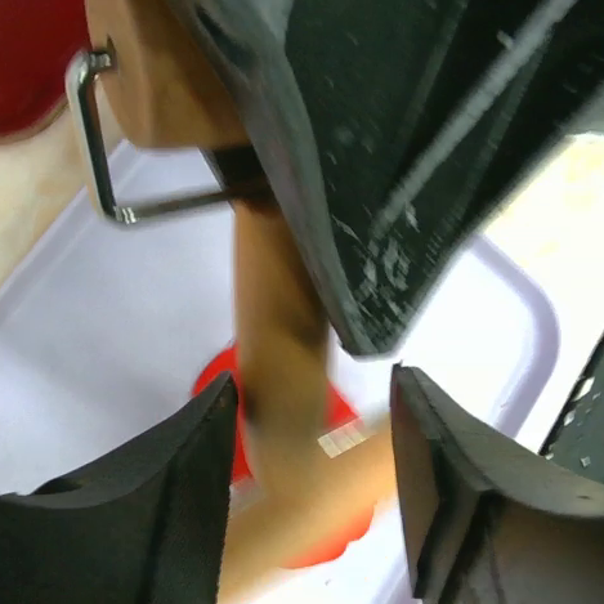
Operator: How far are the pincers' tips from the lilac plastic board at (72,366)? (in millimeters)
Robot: Looks like 118 millimeters.
